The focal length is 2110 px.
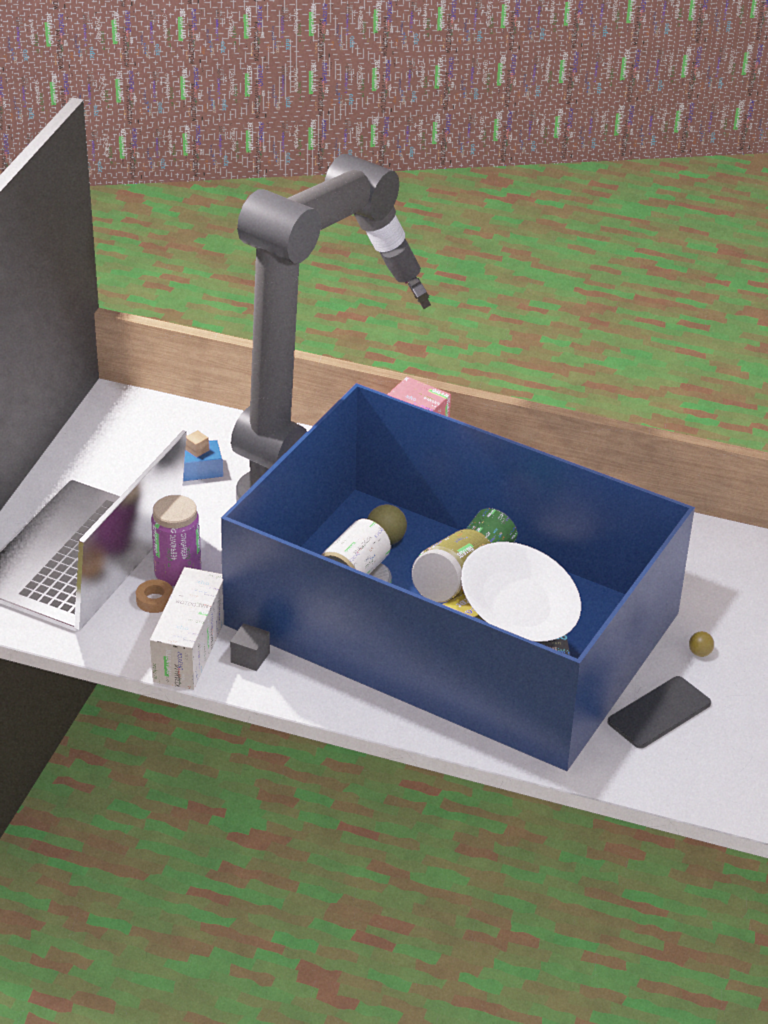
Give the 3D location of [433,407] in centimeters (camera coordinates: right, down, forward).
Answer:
(8.2, -17.3, 349.0)

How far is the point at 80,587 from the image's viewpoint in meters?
3.222

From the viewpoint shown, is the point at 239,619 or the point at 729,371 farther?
the point at 729,371

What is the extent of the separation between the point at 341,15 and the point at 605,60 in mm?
717

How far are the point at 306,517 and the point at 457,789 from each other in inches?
30.66

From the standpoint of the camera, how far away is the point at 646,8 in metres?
5.460

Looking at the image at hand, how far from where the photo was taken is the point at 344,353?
5024mm

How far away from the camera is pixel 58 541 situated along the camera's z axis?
3439 millimetres

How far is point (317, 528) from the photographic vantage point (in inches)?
137.41

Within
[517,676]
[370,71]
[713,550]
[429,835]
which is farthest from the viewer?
[370,71]

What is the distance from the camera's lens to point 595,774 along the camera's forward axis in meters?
3.089

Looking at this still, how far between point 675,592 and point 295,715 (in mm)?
627

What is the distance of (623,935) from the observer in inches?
145.90

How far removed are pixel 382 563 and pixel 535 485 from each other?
0.284 metres

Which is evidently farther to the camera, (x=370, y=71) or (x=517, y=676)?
(x=370, y=71)

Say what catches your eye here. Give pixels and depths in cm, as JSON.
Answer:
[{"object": "phone", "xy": [659, 712], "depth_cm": 317.8}, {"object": "block", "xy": [250, 647], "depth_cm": 321.1}]

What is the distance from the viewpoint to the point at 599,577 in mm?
3396

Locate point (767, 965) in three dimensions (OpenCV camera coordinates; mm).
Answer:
(665, 786, 3663)
